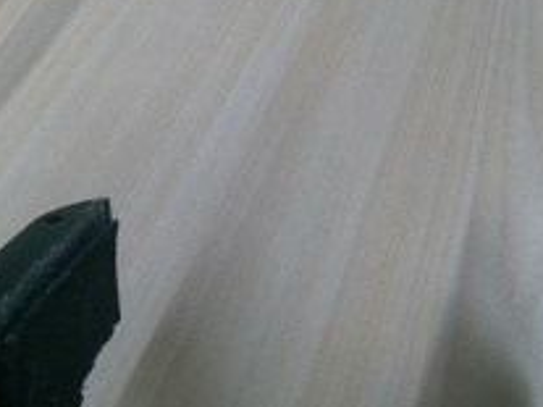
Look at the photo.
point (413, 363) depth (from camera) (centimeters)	11
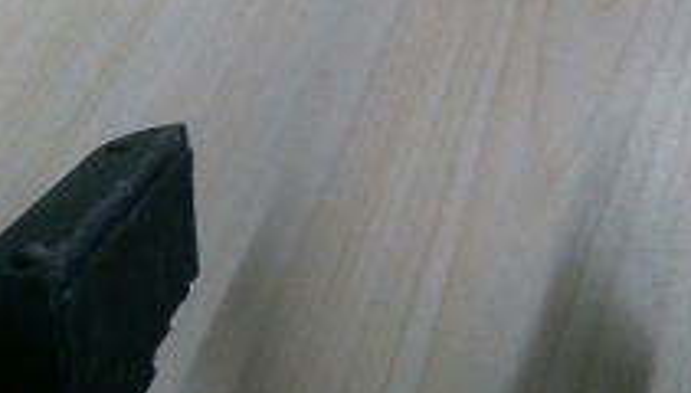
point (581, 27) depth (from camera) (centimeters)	14
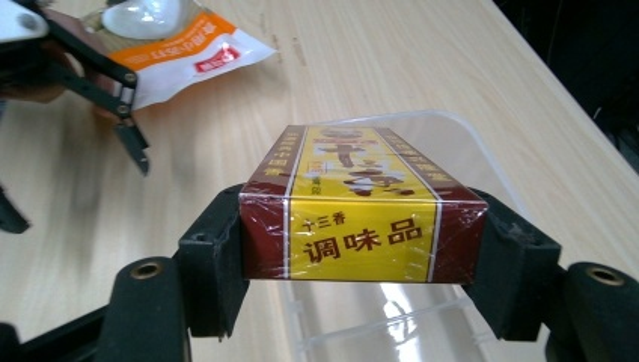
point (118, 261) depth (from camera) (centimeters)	24
